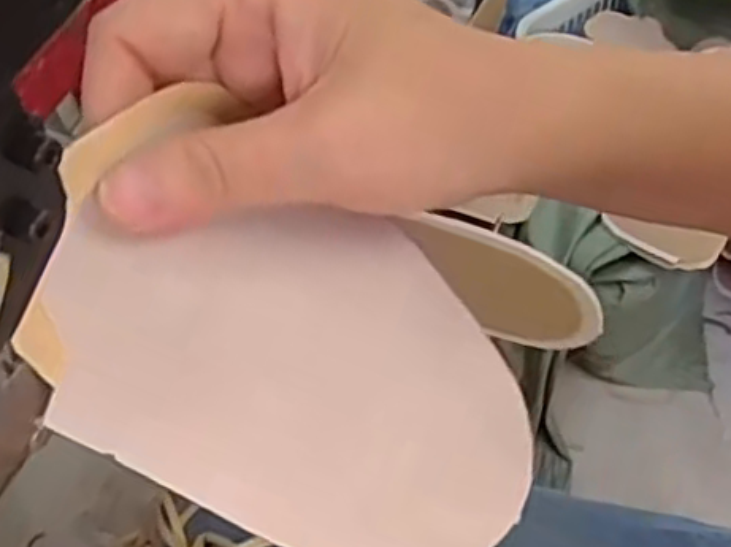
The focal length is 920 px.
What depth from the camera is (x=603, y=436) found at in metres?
1.10

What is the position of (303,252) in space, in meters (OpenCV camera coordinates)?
(-0.015, -0.005, 0.221)

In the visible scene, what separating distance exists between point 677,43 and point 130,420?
130.1 centimetres

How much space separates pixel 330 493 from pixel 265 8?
109 millimetres

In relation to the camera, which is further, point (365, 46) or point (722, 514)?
point (722, 514)

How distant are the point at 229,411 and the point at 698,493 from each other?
100.0 centimetres

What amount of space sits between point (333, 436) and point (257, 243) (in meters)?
0.05

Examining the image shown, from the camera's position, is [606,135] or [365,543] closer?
[365,543]

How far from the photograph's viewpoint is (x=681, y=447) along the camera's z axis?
1.10 meters

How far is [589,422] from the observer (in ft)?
3.65

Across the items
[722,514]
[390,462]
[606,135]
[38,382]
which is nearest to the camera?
[38,382]

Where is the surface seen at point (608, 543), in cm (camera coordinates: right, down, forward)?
(12.3, 13.6, 45.6)

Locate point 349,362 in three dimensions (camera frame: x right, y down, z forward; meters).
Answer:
(-0.004, 0.021, 0.218)

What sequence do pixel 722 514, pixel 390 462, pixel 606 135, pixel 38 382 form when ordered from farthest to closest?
pixel 722 514 > pixel 606 135 > pixel 390 462 > pixel 38 382

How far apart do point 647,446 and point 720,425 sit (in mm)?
99

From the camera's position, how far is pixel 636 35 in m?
1.31

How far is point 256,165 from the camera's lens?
199mm

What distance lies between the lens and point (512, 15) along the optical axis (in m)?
1.38

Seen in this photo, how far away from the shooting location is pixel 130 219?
0.658 feet

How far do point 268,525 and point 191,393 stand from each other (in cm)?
3.3

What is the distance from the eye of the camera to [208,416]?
20.2 cm

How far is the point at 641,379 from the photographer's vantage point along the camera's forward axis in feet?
3.71

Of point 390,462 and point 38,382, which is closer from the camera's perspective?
point 38,382
